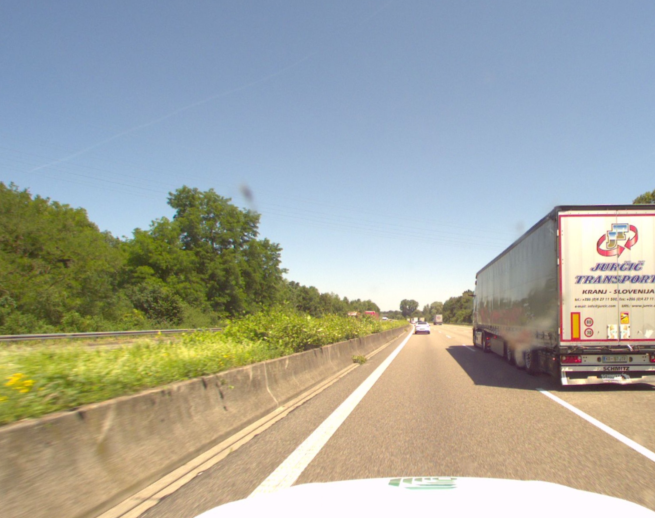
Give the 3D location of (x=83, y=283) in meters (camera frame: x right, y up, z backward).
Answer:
(-18.93, -2.25, -39.06)

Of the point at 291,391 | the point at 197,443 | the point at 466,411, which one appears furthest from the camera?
the point at 291,391

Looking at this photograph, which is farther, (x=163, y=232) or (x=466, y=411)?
(x=163, y=232)

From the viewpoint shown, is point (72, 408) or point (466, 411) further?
point (466, 411)

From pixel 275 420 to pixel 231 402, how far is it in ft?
2.52

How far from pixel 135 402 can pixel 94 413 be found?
0.52m

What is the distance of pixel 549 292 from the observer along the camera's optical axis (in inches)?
332

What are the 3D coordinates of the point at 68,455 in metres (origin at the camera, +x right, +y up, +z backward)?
(-2.02, -1.58, -3.73)

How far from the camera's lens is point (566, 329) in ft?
24.6

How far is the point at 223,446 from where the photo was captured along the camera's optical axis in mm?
5454

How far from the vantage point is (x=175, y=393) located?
521cm

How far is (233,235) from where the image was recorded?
60.5 m

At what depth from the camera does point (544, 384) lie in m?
8.64

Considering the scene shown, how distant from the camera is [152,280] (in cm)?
5581

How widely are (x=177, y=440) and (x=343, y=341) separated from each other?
10.5 m

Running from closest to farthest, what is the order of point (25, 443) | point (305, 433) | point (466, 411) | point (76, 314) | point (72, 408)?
point (25, 443), point (72, 408), point (305, 433), point (466, 411), point (76, 314)

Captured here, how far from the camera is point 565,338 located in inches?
289

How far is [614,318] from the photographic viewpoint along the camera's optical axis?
22.0 ft

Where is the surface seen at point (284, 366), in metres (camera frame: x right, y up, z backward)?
(-0.82, -2.20, -8.86)

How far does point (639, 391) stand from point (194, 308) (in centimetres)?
5001

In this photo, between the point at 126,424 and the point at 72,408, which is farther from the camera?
the point at 126,424

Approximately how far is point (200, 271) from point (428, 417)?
58.2m

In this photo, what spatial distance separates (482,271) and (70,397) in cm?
1793
